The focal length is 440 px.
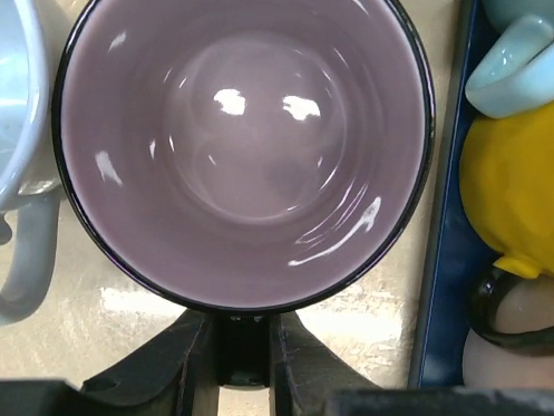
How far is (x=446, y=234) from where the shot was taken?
0.629 ft

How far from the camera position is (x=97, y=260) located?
19.2 cm

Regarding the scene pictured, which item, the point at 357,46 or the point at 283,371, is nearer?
the point at 283,371

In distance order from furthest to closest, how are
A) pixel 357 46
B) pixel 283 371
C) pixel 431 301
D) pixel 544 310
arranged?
pixel 431 301, pixel 544 310, pixel 357 46, pixel 283 371

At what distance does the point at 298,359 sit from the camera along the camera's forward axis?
8.6 cm

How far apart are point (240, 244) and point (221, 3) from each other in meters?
0.059

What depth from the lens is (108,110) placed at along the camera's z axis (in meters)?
0.107

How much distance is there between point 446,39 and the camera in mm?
185

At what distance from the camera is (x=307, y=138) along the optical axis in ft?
0.378

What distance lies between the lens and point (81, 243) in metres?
0.191

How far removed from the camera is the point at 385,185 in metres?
0.106

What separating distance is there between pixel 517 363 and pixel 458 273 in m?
0.045

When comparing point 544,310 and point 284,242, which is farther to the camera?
point 544,310

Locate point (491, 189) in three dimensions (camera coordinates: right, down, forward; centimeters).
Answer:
(8.0, -0.7, 16.4)

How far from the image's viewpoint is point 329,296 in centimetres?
10.7

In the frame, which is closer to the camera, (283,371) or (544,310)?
(283,371)

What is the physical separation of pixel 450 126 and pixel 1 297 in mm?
173

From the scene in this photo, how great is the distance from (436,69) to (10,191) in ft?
0.541

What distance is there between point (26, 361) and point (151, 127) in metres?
0.149

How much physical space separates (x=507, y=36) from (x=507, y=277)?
9.6 centimetres

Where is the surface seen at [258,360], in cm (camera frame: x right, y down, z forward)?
(-0.5, 4.4, 12.2)

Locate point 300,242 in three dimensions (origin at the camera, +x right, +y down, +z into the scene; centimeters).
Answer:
(0.6, 0.9, 11.5)

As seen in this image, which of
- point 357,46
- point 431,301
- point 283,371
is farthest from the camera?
point 431,301
